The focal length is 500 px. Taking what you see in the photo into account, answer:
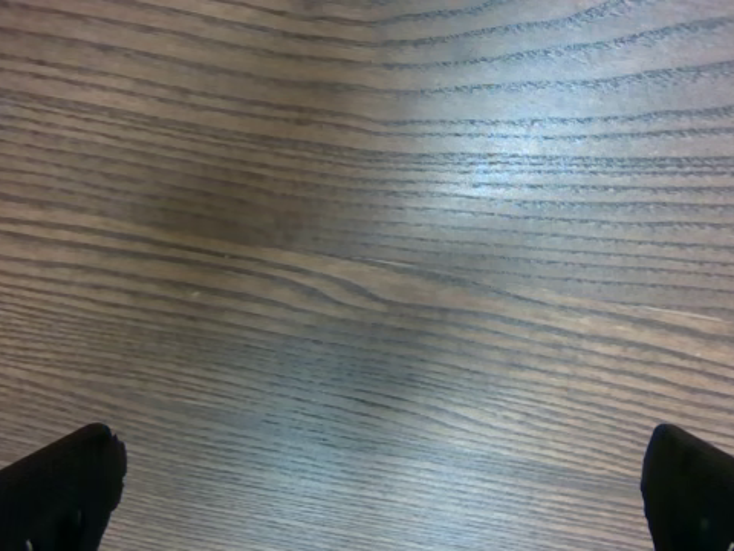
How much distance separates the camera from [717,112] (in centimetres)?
16.6

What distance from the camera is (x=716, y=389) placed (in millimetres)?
191

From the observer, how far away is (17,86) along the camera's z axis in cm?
17.8

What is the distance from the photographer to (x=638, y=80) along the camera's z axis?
0.17 m

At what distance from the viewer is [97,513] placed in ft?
0.30

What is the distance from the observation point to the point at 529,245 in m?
0.18

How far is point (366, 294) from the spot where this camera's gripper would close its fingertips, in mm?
98

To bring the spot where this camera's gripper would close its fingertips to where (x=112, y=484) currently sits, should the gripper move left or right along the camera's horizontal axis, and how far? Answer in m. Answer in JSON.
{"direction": "left", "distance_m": 0.050}

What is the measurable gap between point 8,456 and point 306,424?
5.31 inches

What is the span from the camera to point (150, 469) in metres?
0.21

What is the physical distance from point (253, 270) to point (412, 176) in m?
0.07

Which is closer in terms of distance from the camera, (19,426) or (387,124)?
(387,124)

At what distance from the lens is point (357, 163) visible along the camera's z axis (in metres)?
0.18

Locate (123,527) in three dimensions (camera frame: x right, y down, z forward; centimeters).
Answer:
(-11.1, 11.4, 22.4)

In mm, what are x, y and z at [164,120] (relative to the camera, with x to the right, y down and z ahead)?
(-72, -55, 178)

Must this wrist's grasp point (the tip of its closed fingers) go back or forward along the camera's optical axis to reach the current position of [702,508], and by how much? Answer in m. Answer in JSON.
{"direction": "back", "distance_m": 0.025}

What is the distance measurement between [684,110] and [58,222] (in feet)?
0.76

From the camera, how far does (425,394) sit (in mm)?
198

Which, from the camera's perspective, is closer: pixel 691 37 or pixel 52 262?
pixel 691 37

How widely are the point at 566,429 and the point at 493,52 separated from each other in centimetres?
14.6

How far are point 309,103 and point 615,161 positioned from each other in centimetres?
10.9

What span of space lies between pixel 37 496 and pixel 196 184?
126 mm

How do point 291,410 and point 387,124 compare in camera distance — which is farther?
point 291,410

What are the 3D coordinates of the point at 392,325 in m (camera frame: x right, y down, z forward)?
(0.010, 0.019, 0.192)

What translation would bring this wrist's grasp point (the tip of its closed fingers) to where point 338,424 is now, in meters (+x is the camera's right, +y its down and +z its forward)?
(-0.012, 0.027, 0.109)
